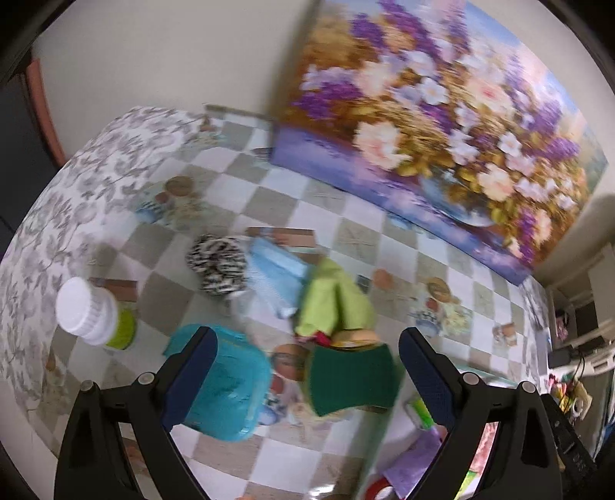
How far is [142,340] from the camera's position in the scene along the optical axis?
216 millimetres

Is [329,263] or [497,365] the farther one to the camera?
[497,365]

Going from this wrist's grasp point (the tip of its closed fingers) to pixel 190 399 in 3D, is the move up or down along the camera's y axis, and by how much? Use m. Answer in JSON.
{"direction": "down", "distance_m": 0.019}

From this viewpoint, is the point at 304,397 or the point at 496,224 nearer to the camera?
the point at 304,397

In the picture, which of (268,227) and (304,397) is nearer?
(304,397)

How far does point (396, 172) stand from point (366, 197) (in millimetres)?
67

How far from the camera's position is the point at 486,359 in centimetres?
29.2

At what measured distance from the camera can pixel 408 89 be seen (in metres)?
0.23

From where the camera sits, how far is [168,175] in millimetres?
322

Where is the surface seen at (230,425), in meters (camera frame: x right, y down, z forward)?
(-0.055, 0.117, 0.136)

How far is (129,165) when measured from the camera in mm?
316

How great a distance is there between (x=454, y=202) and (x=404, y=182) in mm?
96

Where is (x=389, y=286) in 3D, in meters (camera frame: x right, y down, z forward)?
(0.115, 0.030, 0.312)

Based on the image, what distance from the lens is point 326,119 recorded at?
298 mm

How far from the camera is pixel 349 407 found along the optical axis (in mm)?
233

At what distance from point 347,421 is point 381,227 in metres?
0.28

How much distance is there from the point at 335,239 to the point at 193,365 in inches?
10.68

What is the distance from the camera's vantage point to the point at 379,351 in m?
0.24

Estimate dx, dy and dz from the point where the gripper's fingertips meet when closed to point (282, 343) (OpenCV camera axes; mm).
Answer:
(-27, 54, 123)

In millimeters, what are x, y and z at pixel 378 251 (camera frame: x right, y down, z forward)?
(105, -18, 334)

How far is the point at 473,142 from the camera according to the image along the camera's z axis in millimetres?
251

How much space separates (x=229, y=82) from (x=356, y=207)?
362mm

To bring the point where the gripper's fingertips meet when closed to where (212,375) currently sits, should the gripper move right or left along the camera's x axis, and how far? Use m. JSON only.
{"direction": "left", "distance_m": 0.067}

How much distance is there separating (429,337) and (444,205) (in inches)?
8.38

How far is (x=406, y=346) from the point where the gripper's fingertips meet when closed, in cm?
5.6
